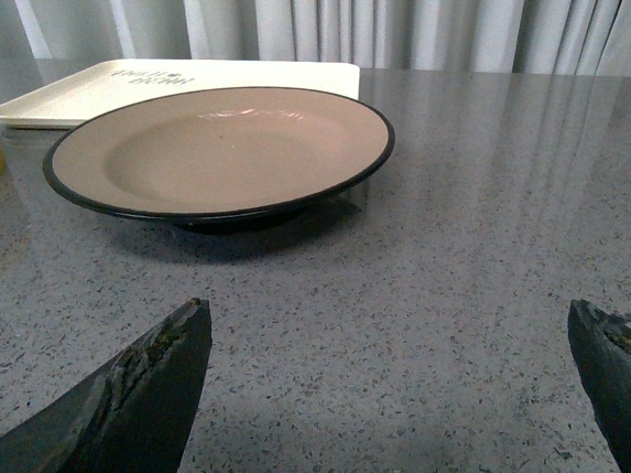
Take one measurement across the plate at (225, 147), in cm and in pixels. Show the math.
Physical size ≈ 20.7 cm
Opposite edges: (44, 177), (393, 143)
Size in the image = √((393 − 44)² + (177 − 143)²) = 351 px
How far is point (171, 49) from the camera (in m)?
0.725
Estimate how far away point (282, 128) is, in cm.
37.2
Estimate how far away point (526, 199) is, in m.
0.323
